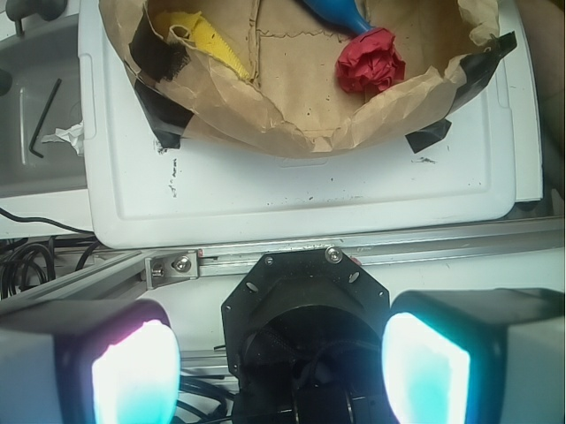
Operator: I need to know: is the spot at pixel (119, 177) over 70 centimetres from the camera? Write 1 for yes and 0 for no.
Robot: 0
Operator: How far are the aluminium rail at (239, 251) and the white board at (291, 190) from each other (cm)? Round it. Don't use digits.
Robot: Nine centimetres
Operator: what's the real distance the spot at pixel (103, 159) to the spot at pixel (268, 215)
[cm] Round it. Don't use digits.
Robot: Nineteen centimetres
